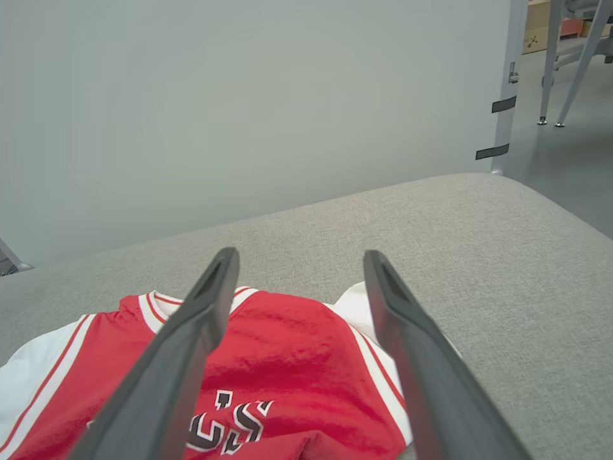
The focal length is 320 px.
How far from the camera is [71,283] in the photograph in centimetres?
41.7

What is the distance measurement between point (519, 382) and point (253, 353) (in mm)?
186

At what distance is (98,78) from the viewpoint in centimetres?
53.7

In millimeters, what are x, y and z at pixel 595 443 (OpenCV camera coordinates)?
(170, 125, 182)

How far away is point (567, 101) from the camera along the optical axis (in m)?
1.416

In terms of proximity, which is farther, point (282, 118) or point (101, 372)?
point (282, 118)

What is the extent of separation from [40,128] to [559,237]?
85.2 centimetres

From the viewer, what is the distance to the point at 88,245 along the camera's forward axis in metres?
0.746

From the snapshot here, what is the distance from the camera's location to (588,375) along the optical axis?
21.3 centimetres

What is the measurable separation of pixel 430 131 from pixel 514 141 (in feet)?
3.574

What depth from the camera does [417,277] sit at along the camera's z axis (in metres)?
0.308

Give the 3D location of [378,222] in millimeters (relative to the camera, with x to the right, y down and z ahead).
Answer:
(90, -10, 400)

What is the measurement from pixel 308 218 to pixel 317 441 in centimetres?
30.2

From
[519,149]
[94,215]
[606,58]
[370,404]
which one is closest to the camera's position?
[370,404]

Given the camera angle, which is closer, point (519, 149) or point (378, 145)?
point (378, 145)

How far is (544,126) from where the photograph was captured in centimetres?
151.1

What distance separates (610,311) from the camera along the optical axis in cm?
24.8

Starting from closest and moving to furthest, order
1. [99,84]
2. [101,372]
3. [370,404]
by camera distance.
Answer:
[370,404] < [101,372] < [99,84]

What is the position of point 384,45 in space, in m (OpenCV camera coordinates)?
(0.134, -0.320, 0.544)

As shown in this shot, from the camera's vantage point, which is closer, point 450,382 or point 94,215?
point 450,382

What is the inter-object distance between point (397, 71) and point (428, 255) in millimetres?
395

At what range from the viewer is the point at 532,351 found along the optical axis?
233mm

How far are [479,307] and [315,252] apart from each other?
170 mm
